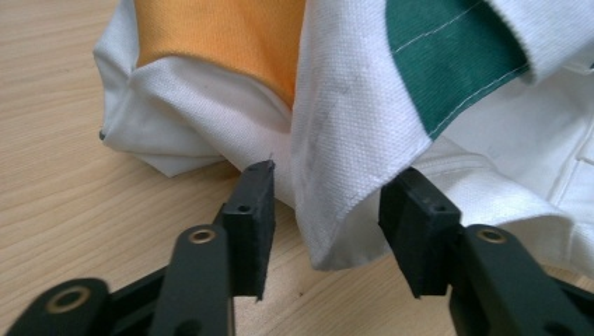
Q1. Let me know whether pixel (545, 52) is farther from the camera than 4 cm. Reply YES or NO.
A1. YES

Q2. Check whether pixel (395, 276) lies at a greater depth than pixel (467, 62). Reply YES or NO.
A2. YES

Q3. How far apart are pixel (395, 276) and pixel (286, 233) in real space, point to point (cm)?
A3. 6.6 cm

